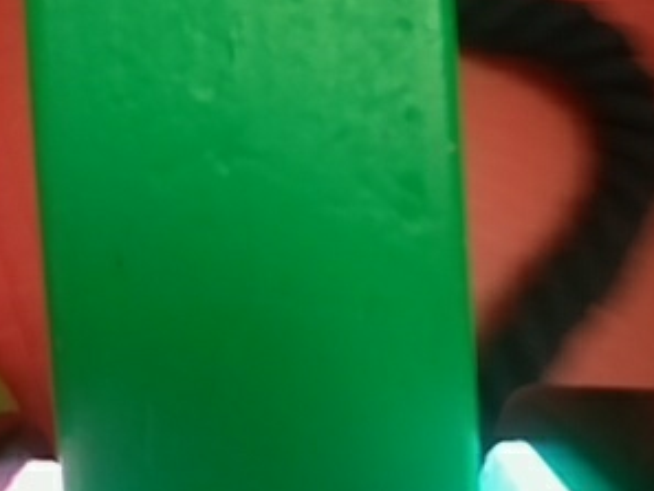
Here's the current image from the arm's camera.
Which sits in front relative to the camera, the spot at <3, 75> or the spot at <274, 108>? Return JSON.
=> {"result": "spot at <274, 108>"}
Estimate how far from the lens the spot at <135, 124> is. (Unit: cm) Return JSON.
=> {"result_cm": 6.6}
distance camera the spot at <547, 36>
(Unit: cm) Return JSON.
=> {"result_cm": 20.9}
